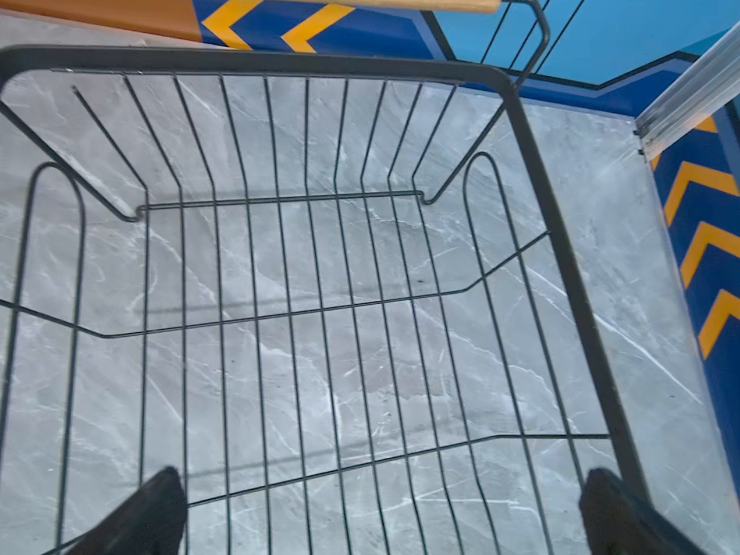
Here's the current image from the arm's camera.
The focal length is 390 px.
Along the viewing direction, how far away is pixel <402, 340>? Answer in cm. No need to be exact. 36 cm
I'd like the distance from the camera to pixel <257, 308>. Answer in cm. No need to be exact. 34 cm
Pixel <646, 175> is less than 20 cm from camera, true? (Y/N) N
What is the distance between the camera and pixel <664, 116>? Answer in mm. 491 mm
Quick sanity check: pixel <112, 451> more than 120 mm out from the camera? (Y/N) Y
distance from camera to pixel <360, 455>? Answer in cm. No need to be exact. 32 cm
